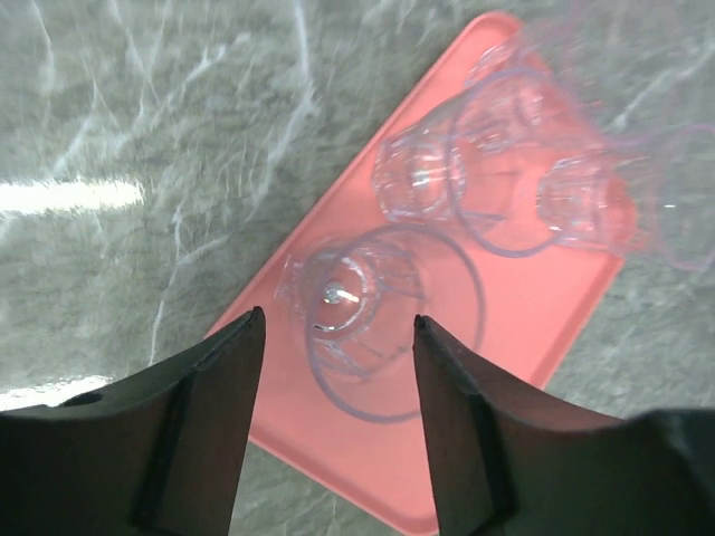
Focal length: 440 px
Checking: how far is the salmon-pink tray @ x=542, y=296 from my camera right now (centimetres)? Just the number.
33.1
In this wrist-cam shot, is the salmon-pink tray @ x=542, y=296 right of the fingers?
Yes
